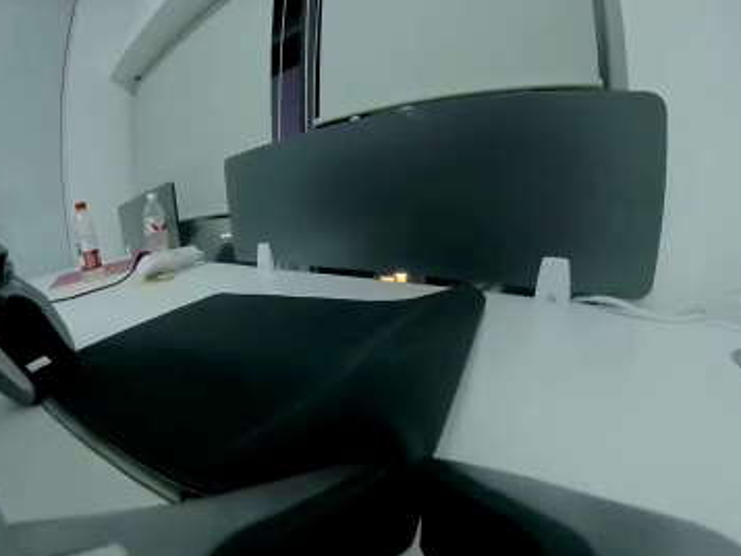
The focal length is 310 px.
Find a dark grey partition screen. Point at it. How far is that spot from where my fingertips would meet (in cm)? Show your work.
Where the fingertips would meet: at (391, 459), depth: about 10.7 cm
Dark grey partition screen: at (451, 189), depth: about 37.9 cm
Ahead = object depth - fingertip depth = 37.9 - 10.7 = 27.2 cm
Right of the fingertips: about 5.9 cm
Down from the fingertips: about -20.9 cm
Total distance = sqrt(ahead^2 + right^2 + down^2) = sqrt(27.2^2 + 5.9^2 + (-20.9)^2) = 34.8 cm
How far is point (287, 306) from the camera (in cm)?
36.0
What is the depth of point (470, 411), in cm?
19.5
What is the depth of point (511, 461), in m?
0.15
